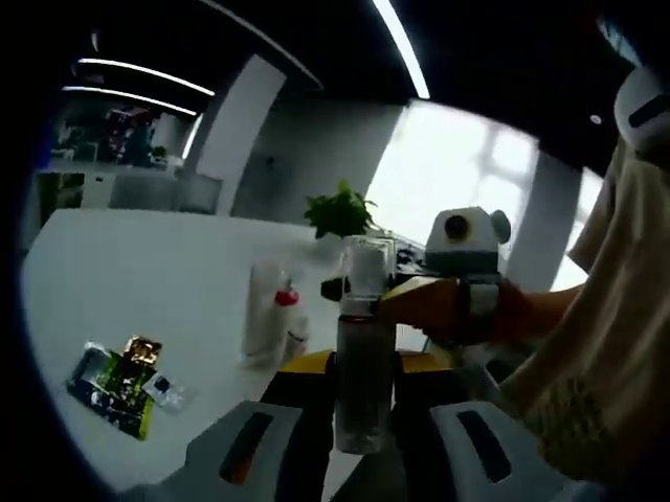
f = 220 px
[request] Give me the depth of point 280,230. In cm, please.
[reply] 124.7 cm or so.
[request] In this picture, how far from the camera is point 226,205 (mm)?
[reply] Depth: 2538 mm.
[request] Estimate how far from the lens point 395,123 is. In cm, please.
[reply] Its depth is about 230.0 cm.
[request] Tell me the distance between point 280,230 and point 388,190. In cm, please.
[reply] Around 153.0 cm.
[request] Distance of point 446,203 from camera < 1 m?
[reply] no
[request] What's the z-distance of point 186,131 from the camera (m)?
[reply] Approximately 3.269 m.
